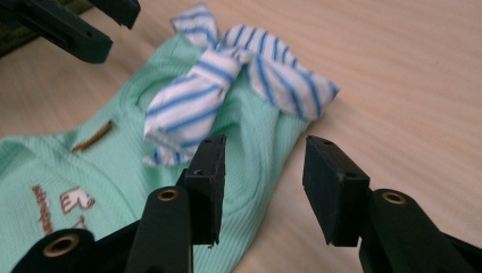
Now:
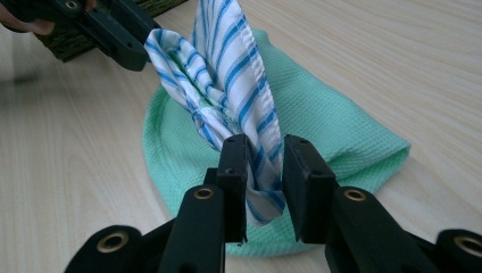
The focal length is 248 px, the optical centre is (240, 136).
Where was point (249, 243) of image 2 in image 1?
hidden
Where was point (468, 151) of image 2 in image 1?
[346, 148]
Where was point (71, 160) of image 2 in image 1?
out of view
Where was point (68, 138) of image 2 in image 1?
out of view
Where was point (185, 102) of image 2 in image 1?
moved
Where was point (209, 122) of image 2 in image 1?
moved
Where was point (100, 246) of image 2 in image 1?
on the gripper
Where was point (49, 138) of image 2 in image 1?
out of view
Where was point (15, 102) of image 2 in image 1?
out of view
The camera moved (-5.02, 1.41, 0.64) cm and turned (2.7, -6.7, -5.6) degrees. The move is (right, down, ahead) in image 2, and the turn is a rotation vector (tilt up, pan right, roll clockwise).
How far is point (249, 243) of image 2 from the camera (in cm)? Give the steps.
Match in image 1: hidden, so can't triangulate
Depth by eye ≈ 12.3 cm
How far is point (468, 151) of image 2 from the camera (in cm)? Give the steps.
Match in image 1: (346, 148)
Lens distortion: small
Corrected for the turn = (346, 148) rotated by (-2.7, 6.7, 5.6) degrees = (380, 173)
Parallax in x = 380 − 468 = -88 px
Pixels from centre = 380 − 240 = 140 px
Depth = (focal length × move right − pixels from centre × move ahead) / parallax = (248 × (-5.02) − 140 × 0.64) / (-88) = (-1244.96 − 89.6) / (-88) = -1334.56 / (-88) = 15.2 cm
